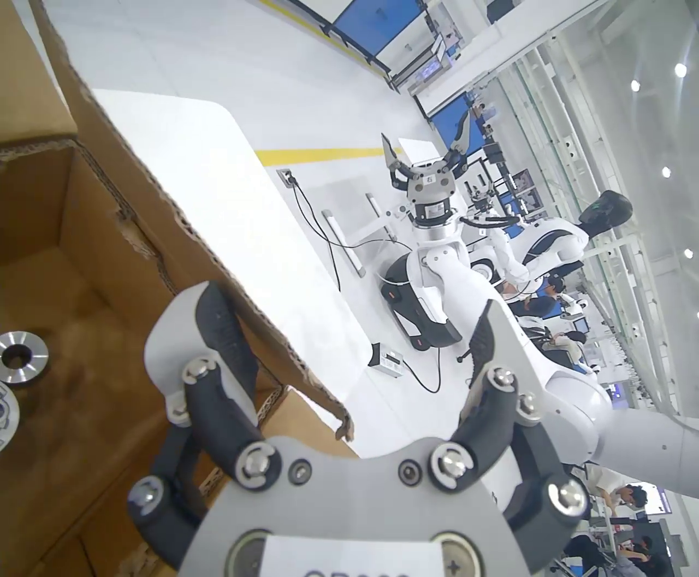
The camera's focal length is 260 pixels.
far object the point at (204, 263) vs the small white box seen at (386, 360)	The small white box seen at (386, 360)
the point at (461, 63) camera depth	4.55 meters
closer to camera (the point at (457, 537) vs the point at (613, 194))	The point at (457, 537)
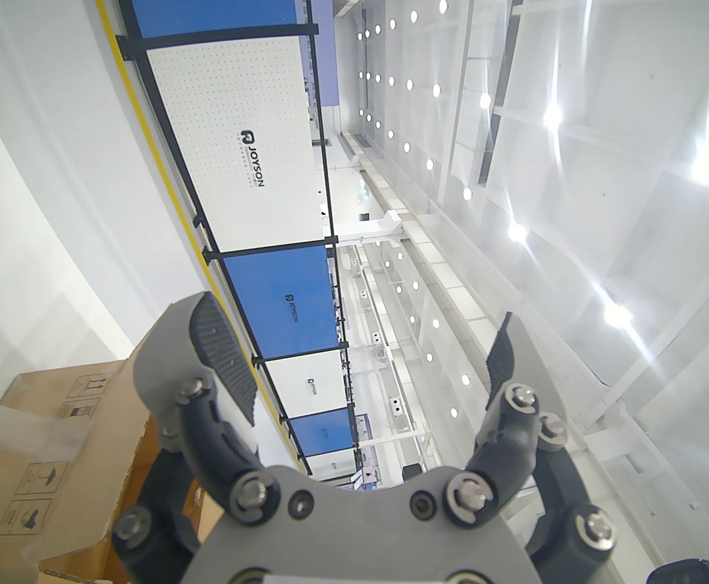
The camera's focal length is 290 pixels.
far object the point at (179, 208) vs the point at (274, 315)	The point at (274, 315)
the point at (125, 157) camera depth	1.68 meters
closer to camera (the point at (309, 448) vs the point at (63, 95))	The point at (63, 95)
